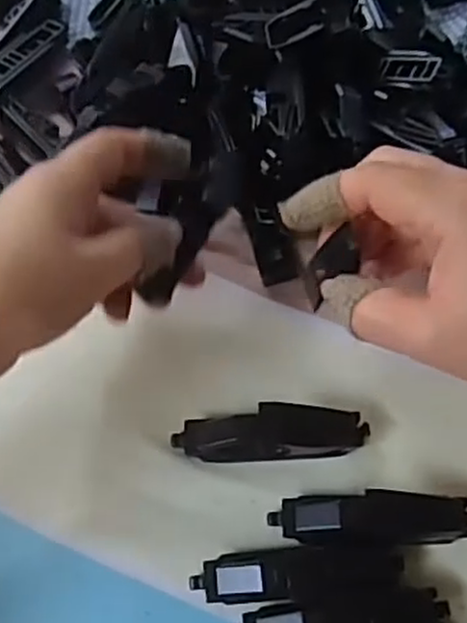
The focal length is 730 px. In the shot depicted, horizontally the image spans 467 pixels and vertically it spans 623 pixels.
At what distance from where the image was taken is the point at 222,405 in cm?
32.0

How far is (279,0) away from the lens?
0.39 m

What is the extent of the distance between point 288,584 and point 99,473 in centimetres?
9.3

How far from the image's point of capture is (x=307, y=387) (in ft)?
1.06

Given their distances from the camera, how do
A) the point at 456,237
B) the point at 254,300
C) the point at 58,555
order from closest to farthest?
the point at 456,237 < the point at 58,555 < the point at 254,300

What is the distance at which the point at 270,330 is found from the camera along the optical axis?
330mm

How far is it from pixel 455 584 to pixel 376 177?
16.2 cm

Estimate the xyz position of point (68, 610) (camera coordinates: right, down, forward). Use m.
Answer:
(-0.066, 0.119, 0.288)

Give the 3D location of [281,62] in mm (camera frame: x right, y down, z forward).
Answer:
(24, -126, 373)

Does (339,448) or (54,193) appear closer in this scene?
(54,193)

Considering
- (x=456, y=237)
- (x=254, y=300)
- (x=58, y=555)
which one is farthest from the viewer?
(x=254, y=300)

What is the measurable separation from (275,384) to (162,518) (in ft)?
0.25

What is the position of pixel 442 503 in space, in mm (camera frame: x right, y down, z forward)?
(85, 78, 292)

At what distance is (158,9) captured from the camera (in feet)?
1.30

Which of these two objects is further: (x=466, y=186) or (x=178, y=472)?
(x=178, y=472)

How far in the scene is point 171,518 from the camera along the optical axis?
0.990 feet

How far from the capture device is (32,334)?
0.25 m

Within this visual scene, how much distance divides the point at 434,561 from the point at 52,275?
0.609 ft

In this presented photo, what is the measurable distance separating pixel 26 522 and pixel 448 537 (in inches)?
6.78

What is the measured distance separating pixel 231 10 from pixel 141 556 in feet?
0.91

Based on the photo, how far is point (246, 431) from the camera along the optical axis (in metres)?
0.30

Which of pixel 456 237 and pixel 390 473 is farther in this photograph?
pixel 390 473

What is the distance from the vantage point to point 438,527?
0.951 feet
